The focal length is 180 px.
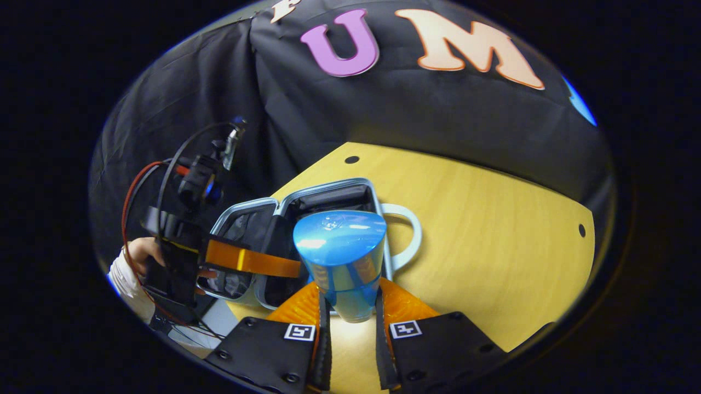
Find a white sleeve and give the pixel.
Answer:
(124, 274)

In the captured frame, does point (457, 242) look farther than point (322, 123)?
No

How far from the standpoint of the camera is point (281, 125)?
2.799 feet

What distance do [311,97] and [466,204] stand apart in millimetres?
766

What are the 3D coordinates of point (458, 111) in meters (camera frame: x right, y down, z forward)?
(0.307, -0.296, 0.365)

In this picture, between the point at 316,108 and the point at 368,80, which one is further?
the point at 316,108

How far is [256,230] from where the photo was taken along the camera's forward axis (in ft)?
1.321

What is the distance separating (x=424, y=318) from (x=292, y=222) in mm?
399

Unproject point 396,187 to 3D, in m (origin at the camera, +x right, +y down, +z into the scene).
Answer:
(0.130, -0.049, 0.491)

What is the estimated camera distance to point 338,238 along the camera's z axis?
0.241ft

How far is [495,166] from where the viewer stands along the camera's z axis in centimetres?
41.3

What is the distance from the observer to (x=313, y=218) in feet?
0.284

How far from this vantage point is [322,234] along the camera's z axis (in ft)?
0.249

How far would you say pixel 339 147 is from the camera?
31.83 inches

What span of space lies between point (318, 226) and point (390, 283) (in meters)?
0.082

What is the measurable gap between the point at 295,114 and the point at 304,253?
3.165ft

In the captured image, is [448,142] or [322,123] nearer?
[448,142]

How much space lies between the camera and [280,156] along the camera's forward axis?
3.209 feet
